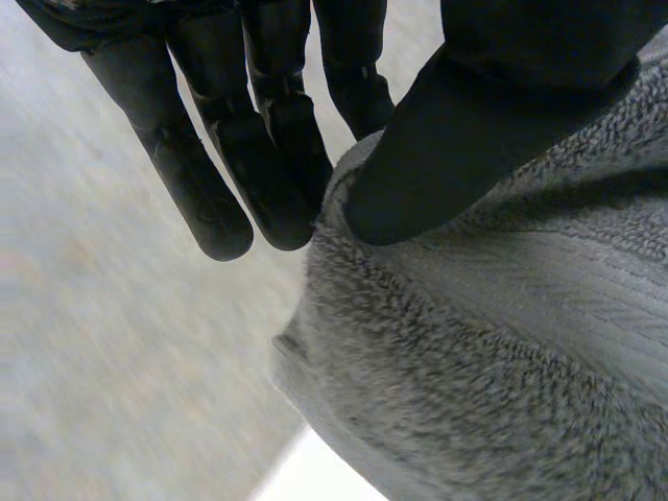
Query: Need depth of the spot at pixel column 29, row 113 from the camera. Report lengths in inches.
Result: 21.1 in.
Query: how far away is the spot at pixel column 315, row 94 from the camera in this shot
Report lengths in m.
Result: 0.682 m.
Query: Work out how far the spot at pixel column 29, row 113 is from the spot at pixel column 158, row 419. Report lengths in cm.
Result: 44.2 cm.
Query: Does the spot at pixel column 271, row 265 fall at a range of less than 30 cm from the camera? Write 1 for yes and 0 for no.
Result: 0
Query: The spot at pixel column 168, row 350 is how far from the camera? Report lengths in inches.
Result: 22.3 in.
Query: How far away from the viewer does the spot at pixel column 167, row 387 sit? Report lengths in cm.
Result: 56.3 cm.
